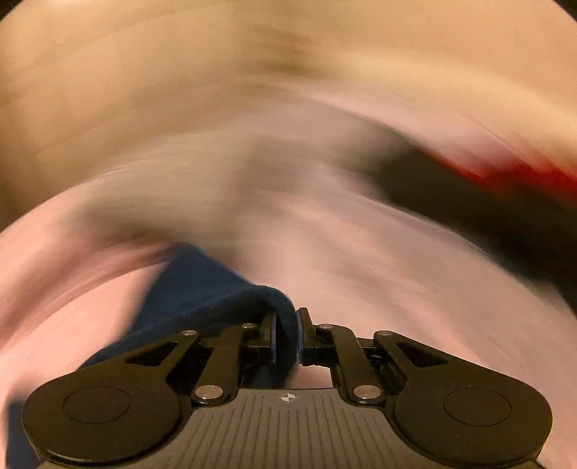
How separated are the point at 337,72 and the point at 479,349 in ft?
3.711

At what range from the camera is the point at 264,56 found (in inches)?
59.28

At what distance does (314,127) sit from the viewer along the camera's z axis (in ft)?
2.115

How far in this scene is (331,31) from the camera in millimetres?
1061

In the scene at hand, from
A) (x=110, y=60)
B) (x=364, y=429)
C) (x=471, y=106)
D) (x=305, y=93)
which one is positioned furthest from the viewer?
(x=110, y=60)

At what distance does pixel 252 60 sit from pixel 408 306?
184.0 centimetres

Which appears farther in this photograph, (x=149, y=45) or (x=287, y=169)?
(x=149, y=45)

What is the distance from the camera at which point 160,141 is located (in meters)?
0.474

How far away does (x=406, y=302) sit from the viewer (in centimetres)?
29.9

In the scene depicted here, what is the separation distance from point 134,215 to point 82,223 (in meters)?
0.156

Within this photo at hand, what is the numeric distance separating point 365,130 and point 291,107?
1.023ft

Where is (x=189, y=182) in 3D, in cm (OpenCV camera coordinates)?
(-14.3, -10.5, 38.9)

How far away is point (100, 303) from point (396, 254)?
19.35 inches

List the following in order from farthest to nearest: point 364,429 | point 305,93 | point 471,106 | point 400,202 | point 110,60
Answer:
1. point 110,60
2. point 305,93
3. point 471,106
4. point 400,202
5. point 364,429

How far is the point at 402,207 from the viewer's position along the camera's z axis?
0.388m

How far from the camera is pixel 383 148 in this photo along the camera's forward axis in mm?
477

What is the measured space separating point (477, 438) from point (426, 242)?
1.202ft

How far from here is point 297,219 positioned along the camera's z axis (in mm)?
450

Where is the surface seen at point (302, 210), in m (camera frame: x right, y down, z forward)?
(0.033, -0.070, 0.465)

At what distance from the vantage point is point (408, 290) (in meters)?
0.310

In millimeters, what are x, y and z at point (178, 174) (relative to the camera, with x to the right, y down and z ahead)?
(-167, -123, 396)

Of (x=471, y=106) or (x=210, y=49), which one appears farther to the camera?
(x=210, y=49)

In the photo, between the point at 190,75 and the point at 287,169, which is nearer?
the point at 287,169
